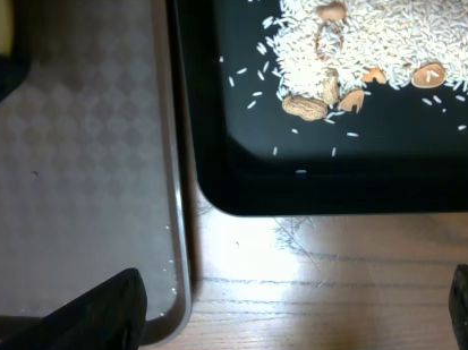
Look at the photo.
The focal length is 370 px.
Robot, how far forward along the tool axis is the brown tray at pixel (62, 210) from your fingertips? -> Around 14.9 cm to go.
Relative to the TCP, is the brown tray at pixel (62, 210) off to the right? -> No
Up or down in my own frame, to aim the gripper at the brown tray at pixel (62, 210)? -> Shift down.
